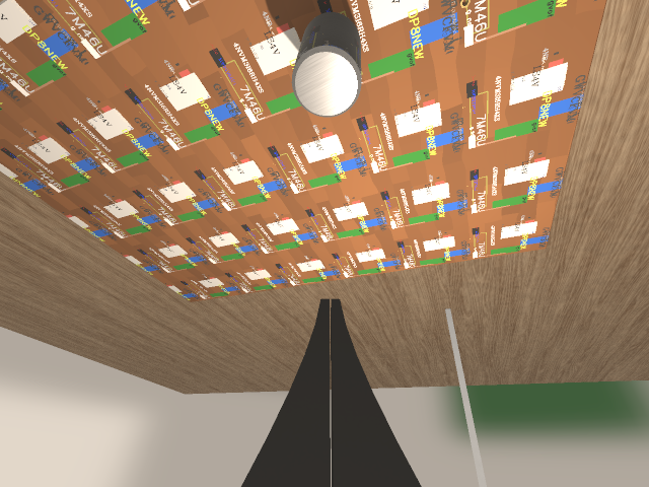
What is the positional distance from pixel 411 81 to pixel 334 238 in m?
0.36

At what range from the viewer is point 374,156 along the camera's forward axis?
0.52m

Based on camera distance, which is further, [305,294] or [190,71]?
[305,294]

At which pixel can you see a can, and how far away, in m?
(328, 66), 0.312 m

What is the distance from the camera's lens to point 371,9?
0.36 meters

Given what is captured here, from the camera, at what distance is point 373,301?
2.43m

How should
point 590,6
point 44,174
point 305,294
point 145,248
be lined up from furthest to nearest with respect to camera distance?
point 305,294 → point 145,248 → point 44,174 → point 590,6

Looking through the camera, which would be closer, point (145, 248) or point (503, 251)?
point (503, 251)

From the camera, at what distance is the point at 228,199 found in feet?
2.04

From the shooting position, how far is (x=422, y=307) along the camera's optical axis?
8.060 ft

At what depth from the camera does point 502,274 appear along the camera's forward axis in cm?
203.0

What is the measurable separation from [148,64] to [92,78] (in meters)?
0.10

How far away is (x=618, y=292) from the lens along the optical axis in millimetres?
2109

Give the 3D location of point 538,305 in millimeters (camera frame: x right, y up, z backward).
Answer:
(1597, -464, -2315)

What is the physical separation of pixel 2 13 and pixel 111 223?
1.337 ft

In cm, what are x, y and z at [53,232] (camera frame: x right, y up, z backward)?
(-173.7, 6.8, -199.1)

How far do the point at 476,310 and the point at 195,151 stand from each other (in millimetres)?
2466

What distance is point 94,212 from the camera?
0.68m
